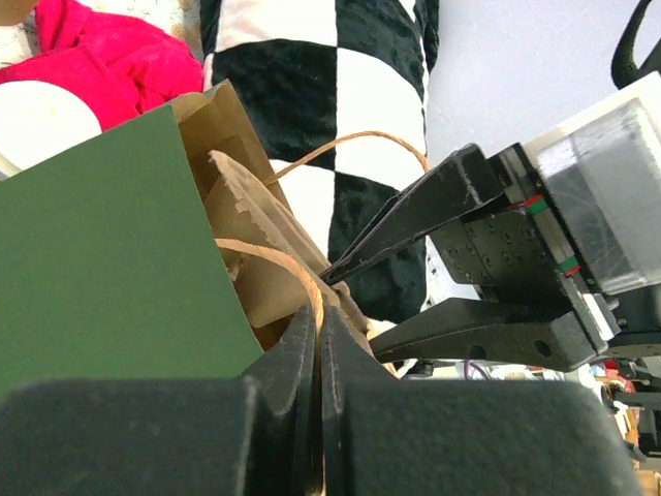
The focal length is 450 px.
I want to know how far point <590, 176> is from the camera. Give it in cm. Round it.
About 10 centimeters.
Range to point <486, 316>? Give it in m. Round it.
Roughly 0.19 meters from the viewpoint.
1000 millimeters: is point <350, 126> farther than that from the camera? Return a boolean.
false
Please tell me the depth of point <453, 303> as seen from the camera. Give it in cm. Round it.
Point <453, 303> sits about 22 centimeters away.
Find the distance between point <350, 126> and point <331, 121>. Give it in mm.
Around 23 millimeters.
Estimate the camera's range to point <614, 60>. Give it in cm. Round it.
It's about 20 centimeters away.
